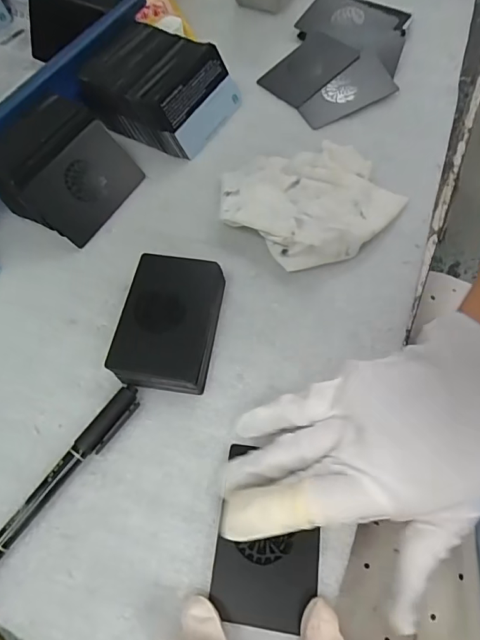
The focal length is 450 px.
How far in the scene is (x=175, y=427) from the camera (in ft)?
0.889

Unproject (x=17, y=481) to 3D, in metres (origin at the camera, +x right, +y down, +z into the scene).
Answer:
(-0.128, 0.092, 0.257)

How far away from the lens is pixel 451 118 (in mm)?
387

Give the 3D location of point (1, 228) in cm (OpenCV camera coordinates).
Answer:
(-18.6, -7.1, 34.2)

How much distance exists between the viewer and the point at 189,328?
0.282 meters

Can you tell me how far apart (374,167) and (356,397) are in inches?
8.12

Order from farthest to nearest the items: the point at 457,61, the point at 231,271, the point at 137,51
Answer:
the point at 457,61 → the point at 137,51 → the point at 231,271

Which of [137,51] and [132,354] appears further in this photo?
[137,51]

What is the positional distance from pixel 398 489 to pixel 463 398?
0.189 ft

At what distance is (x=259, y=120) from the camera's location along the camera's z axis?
1.290ft

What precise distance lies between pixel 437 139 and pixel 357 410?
26.3 centimetres

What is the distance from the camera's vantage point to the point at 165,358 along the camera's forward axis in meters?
0.273

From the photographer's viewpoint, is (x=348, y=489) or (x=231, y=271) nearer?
(x=348, y=489)

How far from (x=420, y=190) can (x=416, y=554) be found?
25.4cm

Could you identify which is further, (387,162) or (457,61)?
(457,61)

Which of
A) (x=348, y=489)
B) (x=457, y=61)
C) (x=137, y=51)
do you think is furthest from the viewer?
(x=457, y=61)

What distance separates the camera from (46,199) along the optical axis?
1.060 feet

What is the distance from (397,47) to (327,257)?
9.72 inches

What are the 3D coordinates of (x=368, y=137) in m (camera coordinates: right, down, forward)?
(0.108, -0.154, 0.380)

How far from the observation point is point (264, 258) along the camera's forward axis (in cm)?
32.6

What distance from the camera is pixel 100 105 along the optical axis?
366 millimetres

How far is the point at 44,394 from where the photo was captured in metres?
0.281

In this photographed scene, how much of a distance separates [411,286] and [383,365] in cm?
9.1
